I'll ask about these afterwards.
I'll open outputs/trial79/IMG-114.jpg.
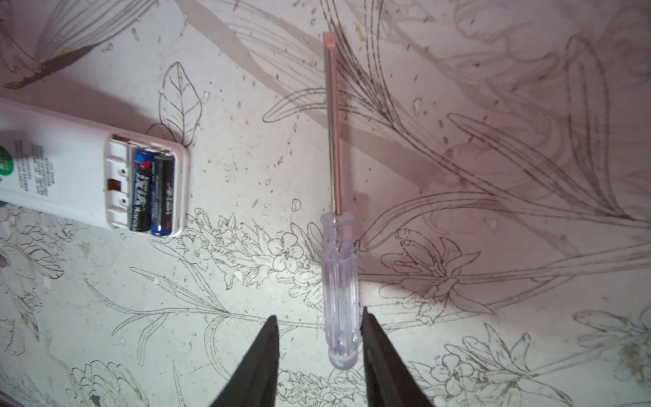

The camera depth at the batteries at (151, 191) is 12.5 cm.
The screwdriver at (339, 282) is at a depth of 11.4 cm.
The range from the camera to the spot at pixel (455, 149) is 9.4 cm.
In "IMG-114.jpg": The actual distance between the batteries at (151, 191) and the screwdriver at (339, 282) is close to 11.0 cm.
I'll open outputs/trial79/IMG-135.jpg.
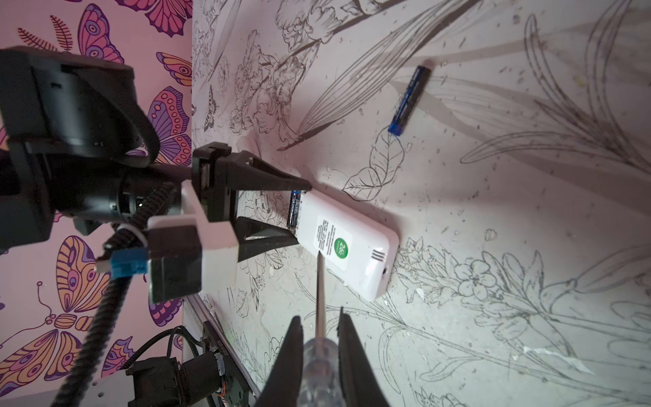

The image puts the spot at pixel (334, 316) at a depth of 22.1 cm.
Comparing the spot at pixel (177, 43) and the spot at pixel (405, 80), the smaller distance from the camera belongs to the spot at pixel (405, 80).
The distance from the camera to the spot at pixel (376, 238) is 16.7 cm.
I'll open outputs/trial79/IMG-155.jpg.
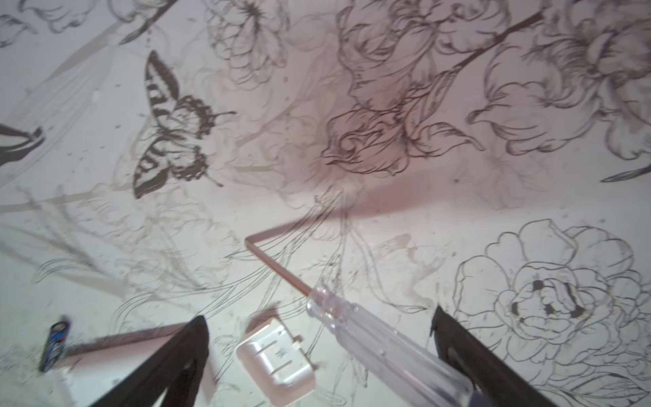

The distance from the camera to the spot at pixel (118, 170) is 16.2 cm.
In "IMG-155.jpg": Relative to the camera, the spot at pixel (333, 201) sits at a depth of 14.9 cm.
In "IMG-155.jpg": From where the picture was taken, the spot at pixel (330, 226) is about 15.1 cm away.
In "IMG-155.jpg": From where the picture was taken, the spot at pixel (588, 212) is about 13.3 cm away.
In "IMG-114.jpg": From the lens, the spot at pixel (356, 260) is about 11.5 cm away.
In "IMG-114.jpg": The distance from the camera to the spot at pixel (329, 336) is 12.3 cm.
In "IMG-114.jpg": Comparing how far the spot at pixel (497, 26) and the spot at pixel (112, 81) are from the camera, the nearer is the spot at pixel (497, 26).
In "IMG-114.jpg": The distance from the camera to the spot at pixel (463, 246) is 10.0 cm.
